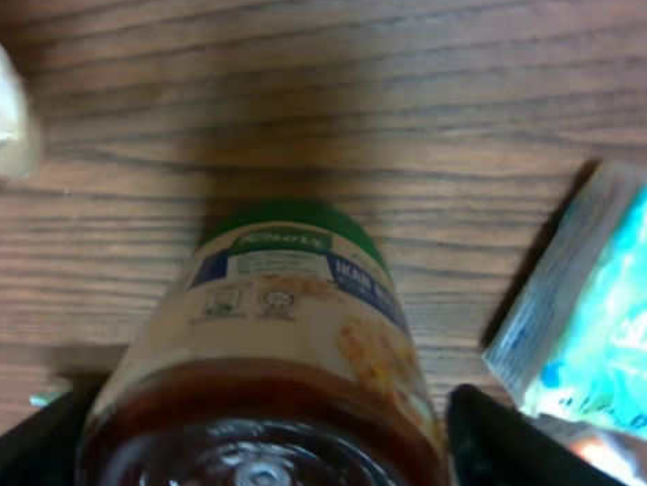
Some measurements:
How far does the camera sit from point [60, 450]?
About 72 mm
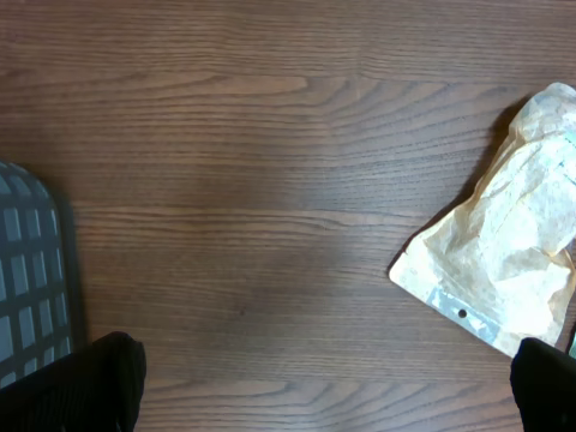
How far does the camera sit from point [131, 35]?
About 370 mm
